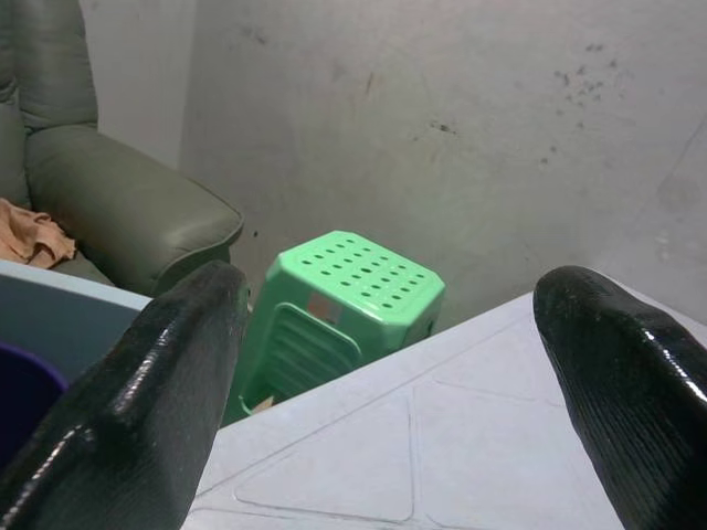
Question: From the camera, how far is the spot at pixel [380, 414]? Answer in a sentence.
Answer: The photo places the spot at pixel [380, 414] at a depth of 0.269 metres.

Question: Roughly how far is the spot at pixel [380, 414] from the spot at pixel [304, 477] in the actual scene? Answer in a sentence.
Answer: distance from the spot at pixel [380, 414] to the spot at pixel [304, 477] is roughly 0.071 metres

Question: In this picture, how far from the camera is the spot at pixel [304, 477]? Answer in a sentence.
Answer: The estimated depth of the spot at pixel [304, 477] from the camera is 0.212 metres.

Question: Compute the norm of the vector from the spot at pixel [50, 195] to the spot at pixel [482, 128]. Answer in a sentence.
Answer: Measured point to point, the spot at pixel [50, 195] and the spot at pixel [482, 128] are 0.896 metres apart.

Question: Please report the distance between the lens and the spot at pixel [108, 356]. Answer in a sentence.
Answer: The depth of the spot at pixel [108, 356] is 0.063 metres.

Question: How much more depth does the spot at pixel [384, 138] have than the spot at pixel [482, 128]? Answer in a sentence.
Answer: The camera's distance to the spot at pixel [384, 138] is greater than its distance to the spot at pixel [482, 128] by 0.130 metres.

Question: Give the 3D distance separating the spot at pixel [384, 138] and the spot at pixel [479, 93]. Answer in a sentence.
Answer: The 3D distance between the spot at pixel [384, 138] and the spot at pixel [479, 93] comes to 0.226 metres.

